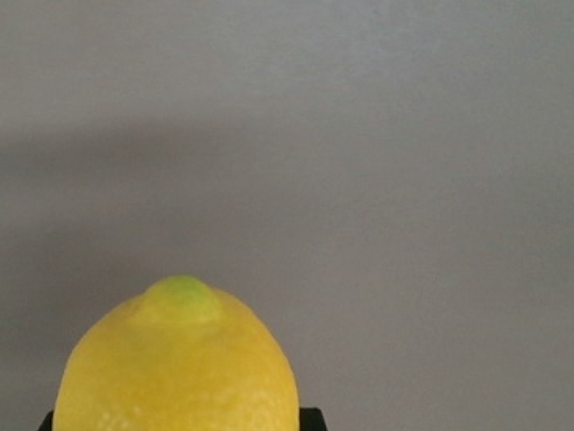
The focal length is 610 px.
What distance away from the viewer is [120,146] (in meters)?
0.379

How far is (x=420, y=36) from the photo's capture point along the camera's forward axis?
38.2 cm

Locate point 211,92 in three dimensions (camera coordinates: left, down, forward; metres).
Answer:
(0.048, -0.077, 0.377)

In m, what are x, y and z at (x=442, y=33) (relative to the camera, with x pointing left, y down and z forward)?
(-0.095, -0.112, 0.383)

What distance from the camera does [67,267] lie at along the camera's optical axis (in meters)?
0.394

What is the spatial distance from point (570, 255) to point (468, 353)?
0.095m

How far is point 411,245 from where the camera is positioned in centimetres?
41.3

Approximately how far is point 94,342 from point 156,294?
2.0cm

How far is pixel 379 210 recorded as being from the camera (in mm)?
405

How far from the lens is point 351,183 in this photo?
399 millimetres

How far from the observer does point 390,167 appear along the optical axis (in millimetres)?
399

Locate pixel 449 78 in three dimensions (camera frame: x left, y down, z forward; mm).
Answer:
(-101, -85, 389)

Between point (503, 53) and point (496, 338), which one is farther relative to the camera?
point (496, 338)

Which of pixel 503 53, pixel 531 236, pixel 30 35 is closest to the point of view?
pixel 30 35

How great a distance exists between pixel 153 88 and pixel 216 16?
0.058 meters

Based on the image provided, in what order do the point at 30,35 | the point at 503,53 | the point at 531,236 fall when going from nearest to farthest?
the point at 30,35 → the point at 503,53 → the point at 531,236

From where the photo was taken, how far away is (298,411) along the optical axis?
0.502 feet

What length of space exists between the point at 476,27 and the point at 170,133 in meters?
0.200

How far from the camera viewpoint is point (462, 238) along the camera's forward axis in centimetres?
41.5

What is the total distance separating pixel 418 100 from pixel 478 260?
115mm

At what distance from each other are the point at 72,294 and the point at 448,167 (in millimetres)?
263

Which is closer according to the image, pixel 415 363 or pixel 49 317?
pixel 49 317
